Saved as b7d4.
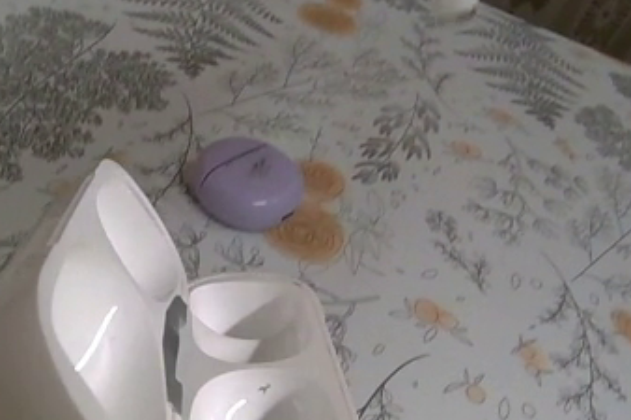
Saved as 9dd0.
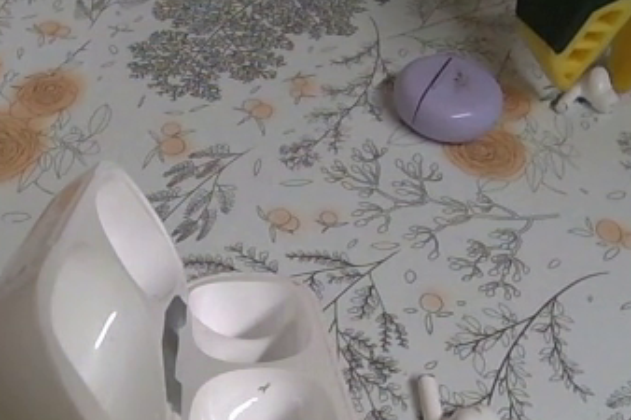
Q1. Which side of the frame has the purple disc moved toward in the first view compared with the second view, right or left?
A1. left

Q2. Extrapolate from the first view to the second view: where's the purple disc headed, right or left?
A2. right

